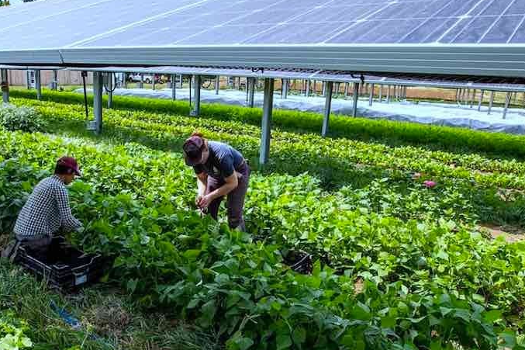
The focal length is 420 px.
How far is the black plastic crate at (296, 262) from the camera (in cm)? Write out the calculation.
Edge pixels: (283, 262), (313, 262)
True size ≈ 31.4 cm
Apparent size = 313 − 283 = 30 px
Distance = focal length × true size ÷ apparent size = 420 × 31.4 ÷ 30 = 439.6 cm
